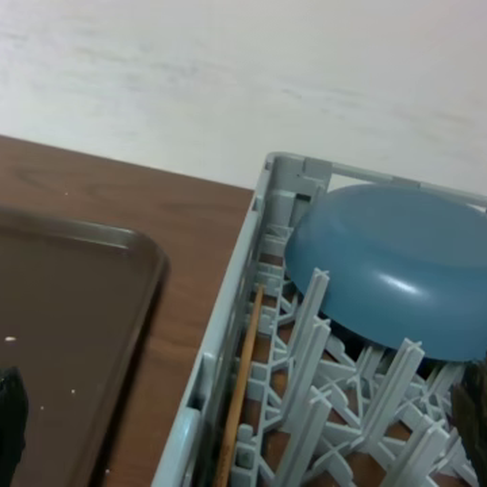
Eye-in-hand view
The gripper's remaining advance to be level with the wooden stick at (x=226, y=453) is 4.0 in.
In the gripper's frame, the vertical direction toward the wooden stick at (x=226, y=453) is down.
